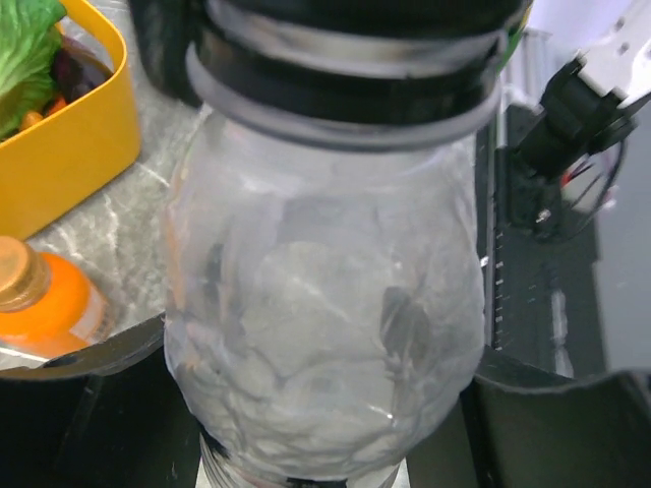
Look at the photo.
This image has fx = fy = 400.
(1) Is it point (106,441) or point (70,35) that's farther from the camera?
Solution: point (70,35)
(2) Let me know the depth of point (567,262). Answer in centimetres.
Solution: about 43.8 cm
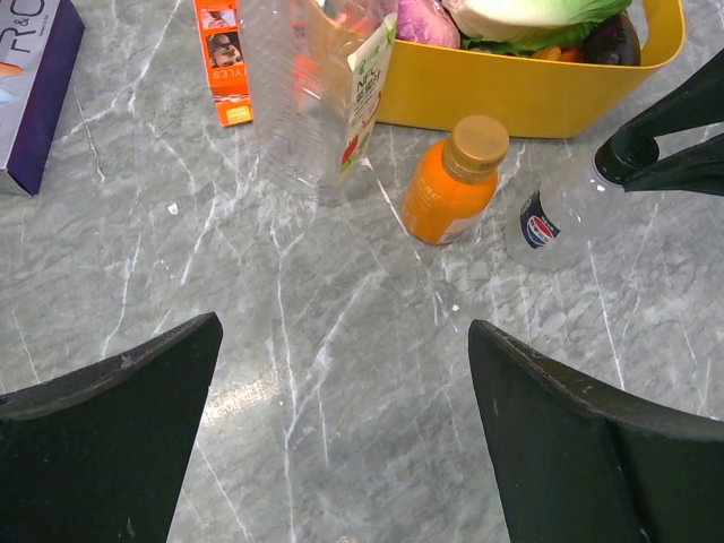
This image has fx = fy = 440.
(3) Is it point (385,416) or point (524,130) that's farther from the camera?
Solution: point (524,130)
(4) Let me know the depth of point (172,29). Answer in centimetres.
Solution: about 44.0 cm
